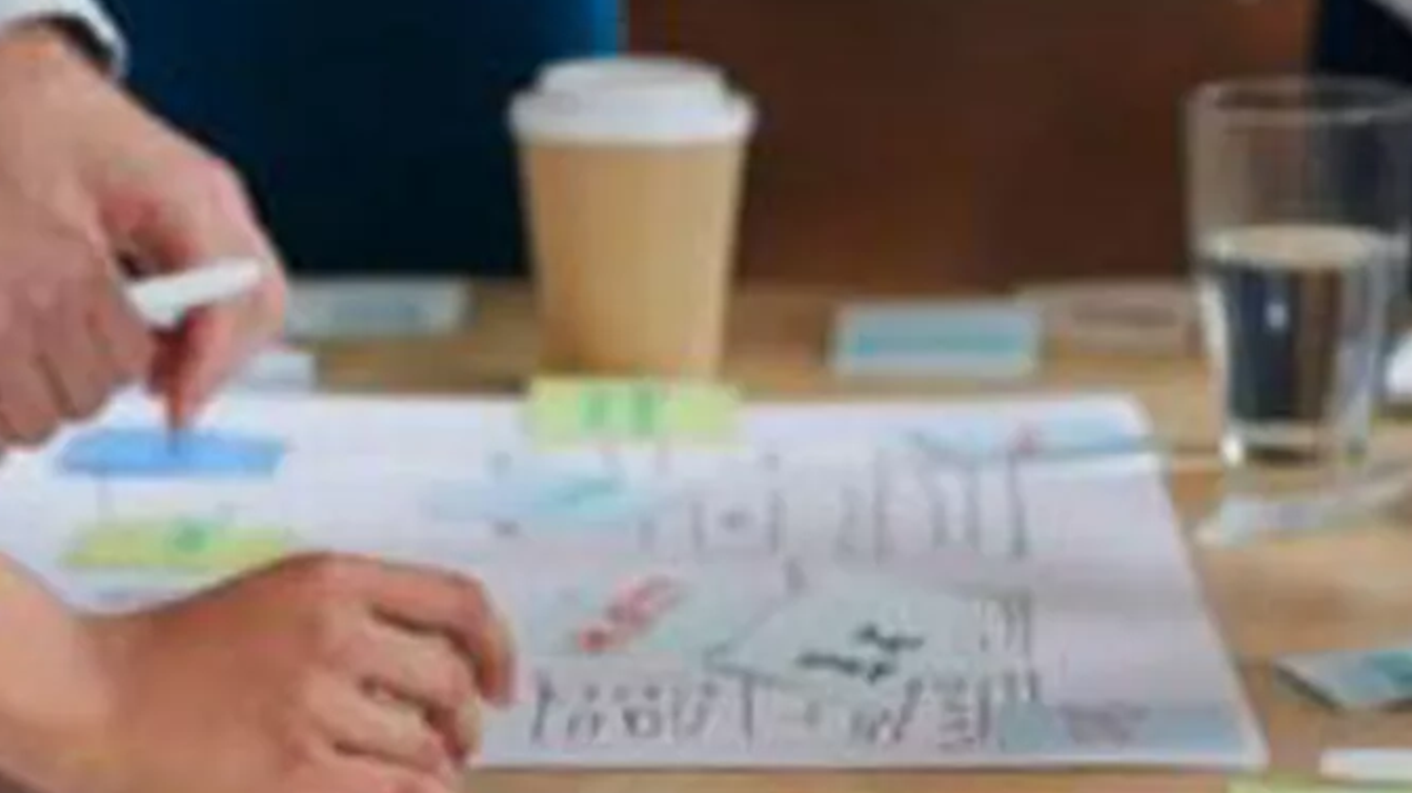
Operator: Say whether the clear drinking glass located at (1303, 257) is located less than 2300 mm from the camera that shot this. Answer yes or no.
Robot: no
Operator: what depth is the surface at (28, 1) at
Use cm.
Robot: 300.5 cm
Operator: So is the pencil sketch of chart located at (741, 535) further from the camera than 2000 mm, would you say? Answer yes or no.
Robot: yes
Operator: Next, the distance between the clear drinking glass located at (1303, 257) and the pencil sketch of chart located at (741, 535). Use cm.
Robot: 26.9 cm
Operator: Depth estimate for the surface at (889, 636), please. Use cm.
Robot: 268.1 cm
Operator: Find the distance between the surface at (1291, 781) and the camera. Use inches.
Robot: 98.7 in
